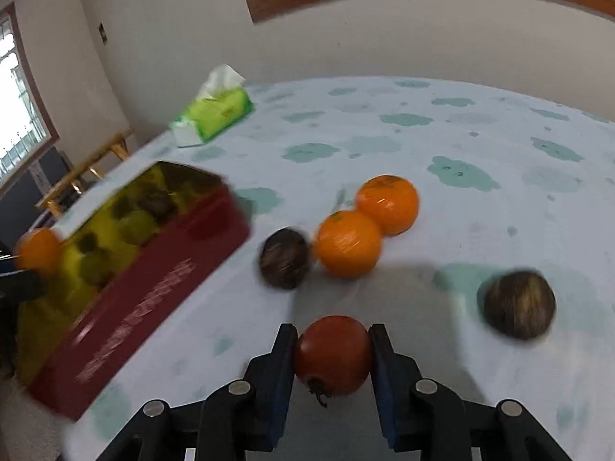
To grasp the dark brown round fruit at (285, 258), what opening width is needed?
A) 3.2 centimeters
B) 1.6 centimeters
A) 3.2 centimeters
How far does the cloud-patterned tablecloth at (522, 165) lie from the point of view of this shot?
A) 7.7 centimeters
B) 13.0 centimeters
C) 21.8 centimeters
C) 21.8 centimeters
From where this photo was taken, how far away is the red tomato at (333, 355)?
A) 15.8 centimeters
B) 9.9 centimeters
B) 9.9 centimeters
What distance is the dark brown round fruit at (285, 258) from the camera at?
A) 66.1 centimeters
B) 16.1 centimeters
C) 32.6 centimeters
B) 16.1 centimeters
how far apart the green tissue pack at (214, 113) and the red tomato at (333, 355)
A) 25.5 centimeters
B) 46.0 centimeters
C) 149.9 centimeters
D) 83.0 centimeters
B) 46.0 centimeters
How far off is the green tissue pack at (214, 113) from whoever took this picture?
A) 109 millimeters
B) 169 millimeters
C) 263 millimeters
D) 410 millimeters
D) 410 millimeters
